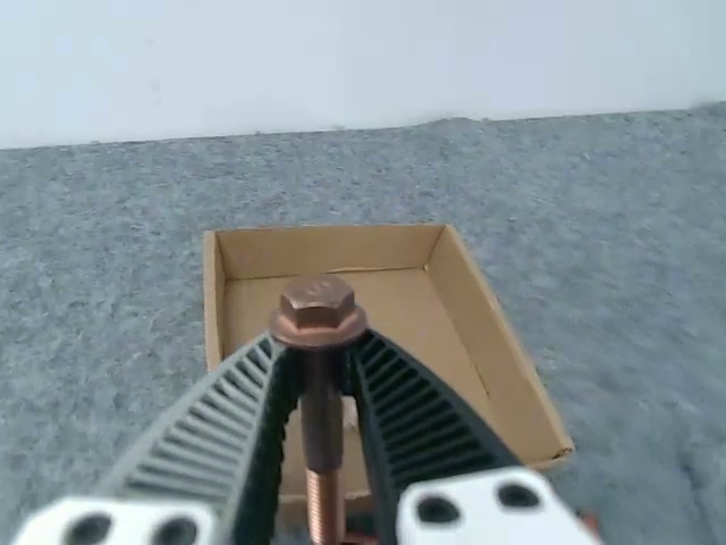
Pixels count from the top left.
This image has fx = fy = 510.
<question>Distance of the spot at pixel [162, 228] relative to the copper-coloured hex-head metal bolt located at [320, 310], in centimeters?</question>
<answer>About 24.9 centimeters.</answer>
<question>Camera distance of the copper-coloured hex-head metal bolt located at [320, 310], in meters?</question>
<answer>Roughly 0.107 meters from the viewpoint.</answer>
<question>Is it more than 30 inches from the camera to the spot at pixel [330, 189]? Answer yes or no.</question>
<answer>no</answer>
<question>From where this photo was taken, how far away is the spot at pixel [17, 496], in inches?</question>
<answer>Close to 8.4 inches.</answer>
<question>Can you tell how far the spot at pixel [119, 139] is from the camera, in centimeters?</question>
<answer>Looks like 37.6 centimeters.</answer>
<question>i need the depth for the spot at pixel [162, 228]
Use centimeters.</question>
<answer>It's roughly 32.3 centimeters from the lens.</answer>
